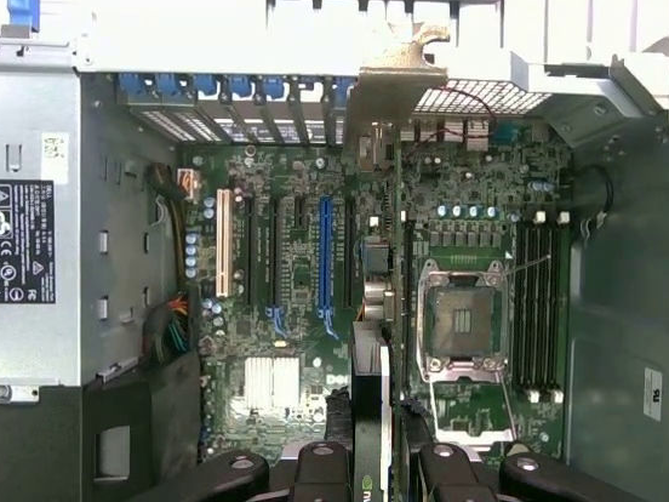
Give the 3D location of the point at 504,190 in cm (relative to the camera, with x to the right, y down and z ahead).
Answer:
(14.3, -5.0, 39.6)

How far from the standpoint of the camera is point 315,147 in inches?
15.62

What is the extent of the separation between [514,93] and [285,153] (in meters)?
0.185

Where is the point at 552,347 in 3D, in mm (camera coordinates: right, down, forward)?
(184, 82, 394)

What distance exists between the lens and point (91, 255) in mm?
265

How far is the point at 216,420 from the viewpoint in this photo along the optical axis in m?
0.396

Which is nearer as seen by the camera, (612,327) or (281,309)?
(612,327)

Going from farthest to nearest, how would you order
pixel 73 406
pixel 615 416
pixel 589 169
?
pixel 589 169
pixel 615 416
pixel 73 406

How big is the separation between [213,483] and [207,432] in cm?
32.8

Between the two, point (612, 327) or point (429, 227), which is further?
point (429, 227)

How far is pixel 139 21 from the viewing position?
1.360 ft

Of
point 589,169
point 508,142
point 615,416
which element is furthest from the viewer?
point 508,142

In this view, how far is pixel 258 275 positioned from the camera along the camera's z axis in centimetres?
39.6

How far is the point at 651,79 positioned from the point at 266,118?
227 mm

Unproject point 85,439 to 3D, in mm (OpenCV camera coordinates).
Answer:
(-132, 100, 253)

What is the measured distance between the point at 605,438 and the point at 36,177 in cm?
40.1

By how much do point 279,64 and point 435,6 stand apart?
0.237 m

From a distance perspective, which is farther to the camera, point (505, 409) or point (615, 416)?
point (505, 409)

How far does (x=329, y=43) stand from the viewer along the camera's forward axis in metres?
0.247

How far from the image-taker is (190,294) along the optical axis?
0.383m

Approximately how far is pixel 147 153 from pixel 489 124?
0.256 m

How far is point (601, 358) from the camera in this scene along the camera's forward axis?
1.129 feet

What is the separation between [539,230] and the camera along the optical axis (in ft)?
1.281
